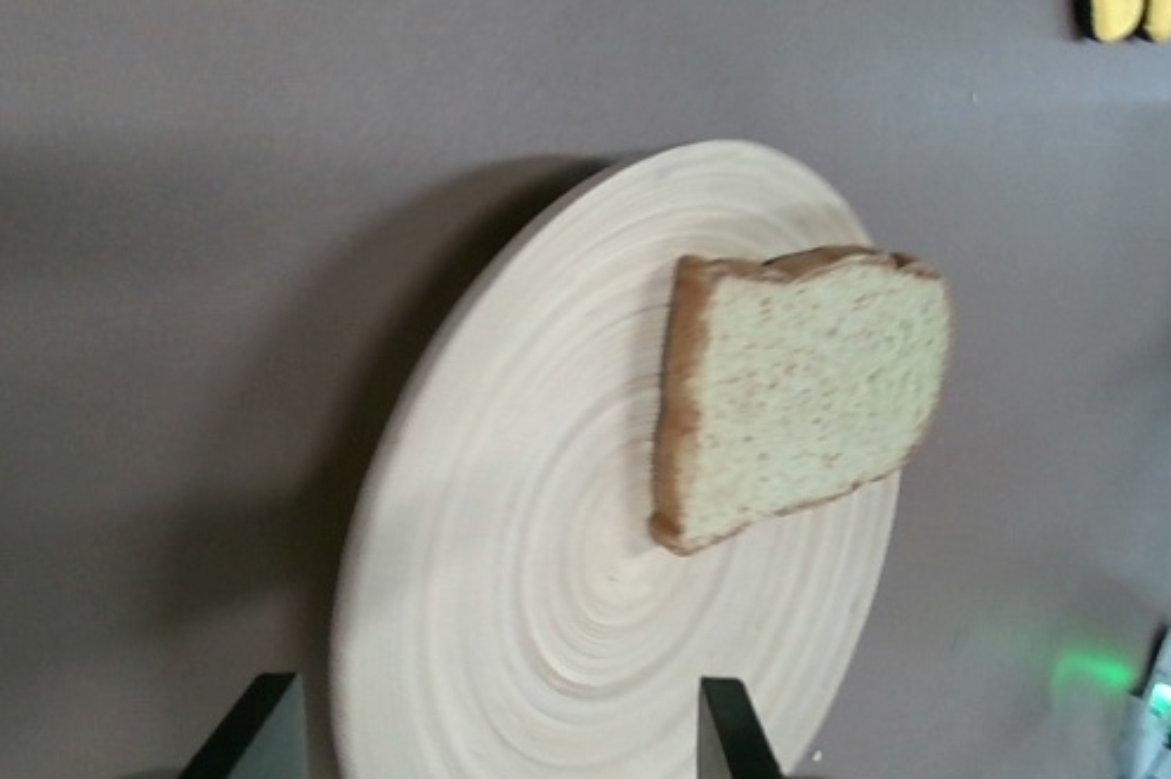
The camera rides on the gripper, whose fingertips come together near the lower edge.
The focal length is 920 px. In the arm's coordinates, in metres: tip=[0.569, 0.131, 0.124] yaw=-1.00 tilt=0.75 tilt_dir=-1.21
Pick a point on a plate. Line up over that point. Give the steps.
Plate: at (572, 605)
Spot straight below the gripper: (213, 555)
Gap right in the image ≈ 0.129 m
Gap up in the image ≈ -0.055 m
Image right, in the arm's axes = (cos(yaw), sin(yaw)) = (cos(-1.00), sin(-1.00)) = (0.540, -0.841)
Image up, in the arm's axes = (-sin(yaw), cos(yaw)) = (0.841, 0.540)
Move = gap right · image right + gap up · image up = 0.129 · (0.540, -0.841) + (-0.055) · (0.841, 0.540) = (0.023, -0.138) m
Goal = tip + move = (0.569, 0.131) + (0.023, -0.138) = (0.592, -0.007) m
Distance to move = √(0.023² + (-0.138)²) = 0.140 m
Lined up before the move (within 0.02 m)? 0.140 ≥ 0.02, so no
